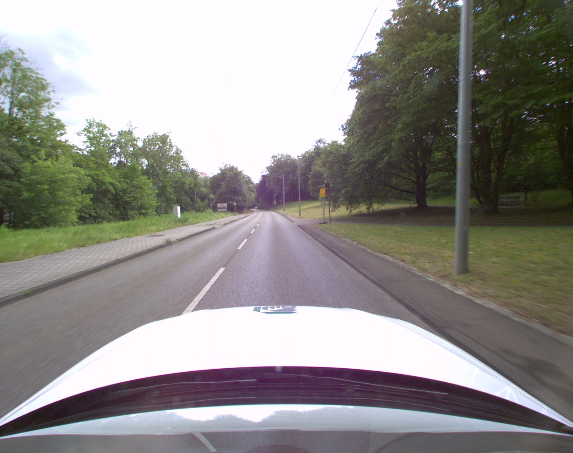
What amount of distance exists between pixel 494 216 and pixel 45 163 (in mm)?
30724

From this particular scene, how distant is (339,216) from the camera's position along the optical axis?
28.7 meters

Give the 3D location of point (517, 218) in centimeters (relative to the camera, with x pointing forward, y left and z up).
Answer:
(1316, -1080, 41)

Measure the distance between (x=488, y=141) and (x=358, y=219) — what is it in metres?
10.9

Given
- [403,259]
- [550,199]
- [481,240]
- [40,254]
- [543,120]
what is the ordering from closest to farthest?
[403,259] < [481,240] < [40,254] < [543,120] < [550,199]

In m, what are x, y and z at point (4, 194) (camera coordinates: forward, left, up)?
(19.22, 21.92, 2.42)

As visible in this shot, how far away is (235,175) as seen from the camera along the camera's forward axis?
238 feet

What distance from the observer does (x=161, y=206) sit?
175 ft

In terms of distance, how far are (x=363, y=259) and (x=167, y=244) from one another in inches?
326

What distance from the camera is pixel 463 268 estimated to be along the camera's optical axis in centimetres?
521

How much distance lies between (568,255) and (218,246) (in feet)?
32.4

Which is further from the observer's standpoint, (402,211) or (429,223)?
(402,211)

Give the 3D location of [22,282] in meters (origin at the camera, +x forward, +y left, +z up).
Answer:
(5.39, 5.59, -1.16)

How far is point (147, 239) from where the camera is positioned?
514 inches

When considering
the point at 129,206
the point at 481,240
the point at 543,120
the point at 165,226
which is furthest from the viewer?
the point at 129,206

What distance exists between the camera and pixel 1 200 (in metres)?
19.0

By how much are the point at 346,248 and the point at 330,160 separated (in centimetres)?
1687

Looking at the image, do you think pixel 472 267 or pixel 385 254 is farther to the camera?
pixel 385 254

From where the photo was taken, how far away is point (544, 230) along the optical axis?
7737mm

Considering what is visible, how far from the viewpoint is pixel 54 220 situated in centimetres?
2163

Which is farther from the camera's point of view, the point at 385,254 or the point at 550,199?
the point at 550,199

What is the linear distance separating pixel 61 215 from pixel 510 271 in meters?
26.6

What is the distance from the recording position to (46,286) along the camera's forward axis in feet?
17.0
